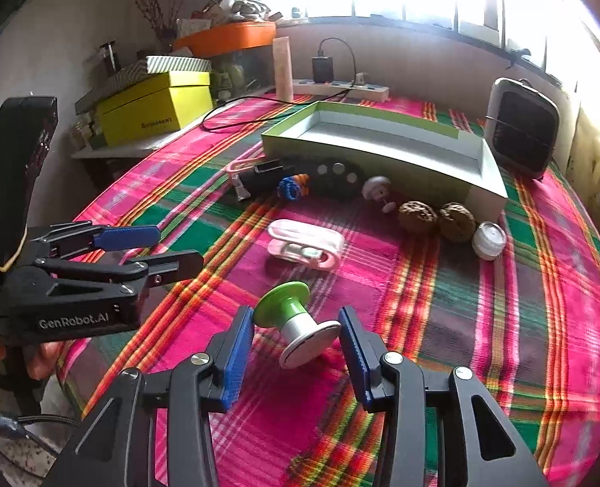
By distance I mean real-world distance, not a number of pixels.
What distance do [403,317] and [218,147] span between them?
0.31 m

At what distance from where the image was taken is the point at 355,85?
46.1 cm

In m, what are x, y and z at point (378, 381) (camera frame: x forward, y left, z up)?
(0.069, -0.026, -0.046)

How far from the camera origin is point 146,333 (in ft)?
0.43

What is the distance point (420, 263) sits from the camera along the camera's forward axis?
15.5cm

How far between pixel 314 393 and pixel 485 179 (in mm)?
279

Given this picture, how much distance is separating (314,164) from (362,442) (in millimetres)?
211

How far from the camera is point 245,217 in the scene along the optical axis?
0.20m

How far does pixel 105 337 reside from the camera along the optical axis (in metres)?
0.13

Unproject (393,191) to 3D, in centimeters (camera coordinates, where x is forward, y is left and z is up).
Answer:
(20.6, -8.5, 4.7)

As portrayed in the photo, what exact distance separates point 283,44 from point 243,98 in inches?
8.41

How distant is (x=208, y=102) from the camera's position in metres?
0.47

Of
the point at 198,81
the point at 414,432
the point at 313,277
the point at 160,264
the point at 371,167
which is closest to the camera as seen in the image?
the point at 414,432

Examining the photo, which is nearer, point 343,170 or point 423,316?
point 423,316

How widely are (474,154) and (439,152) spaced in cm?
5.6

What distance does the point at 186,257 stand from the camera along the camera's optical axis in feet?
0.43

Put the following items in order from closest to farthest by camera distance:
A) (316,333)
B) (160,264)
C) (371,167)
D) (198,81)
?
(316,333) < (160,264) < (371,167) < (198,81)

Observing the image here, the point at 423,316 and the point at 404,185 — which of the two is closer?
the point at 423,316

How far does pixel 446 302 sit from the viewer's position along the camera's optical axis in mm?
132

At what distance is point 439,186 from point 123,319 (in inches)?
9.05

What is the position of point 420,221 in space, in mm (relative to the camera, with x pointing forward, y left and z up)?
(158, -85, 16)

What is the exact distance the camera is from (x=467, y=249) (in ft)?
0.52
